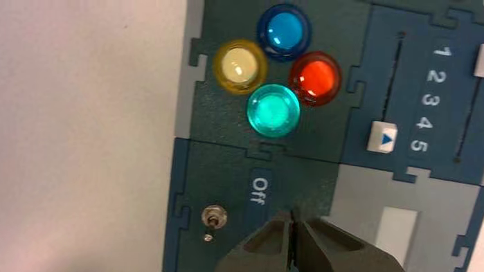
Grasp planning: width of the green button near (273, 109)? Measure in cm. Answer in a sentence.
The green button near (273, 109) is approximately 3.3 centimetres in width.
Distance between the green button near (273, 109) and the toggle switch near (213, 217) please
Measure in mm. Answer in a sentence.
From the green button near (273, 109) to the toggle switch near (213, 217) it is 83 millimetres.
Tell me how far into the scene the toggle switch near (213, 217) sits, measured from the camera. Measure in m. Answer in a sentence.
The z-distance from the camera to the toggle switch near (213, 217) is 0.200 metres.
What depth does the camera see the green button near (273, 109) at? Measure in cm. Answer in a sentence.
The estimated depth of the green button near (273, 109) from the camera is 18.0 centimetres.
